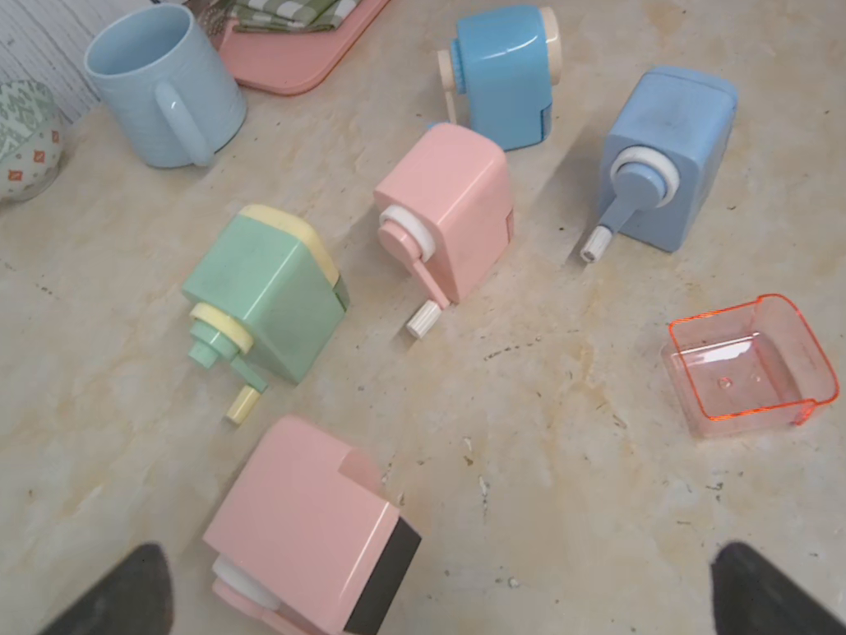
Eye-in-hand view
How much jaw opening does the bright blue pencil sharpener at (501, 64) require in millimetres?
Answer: Approx. 77 millimeters
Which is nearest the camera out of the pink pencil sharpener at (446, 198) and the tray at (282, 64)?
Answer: The pink pencil sharpener
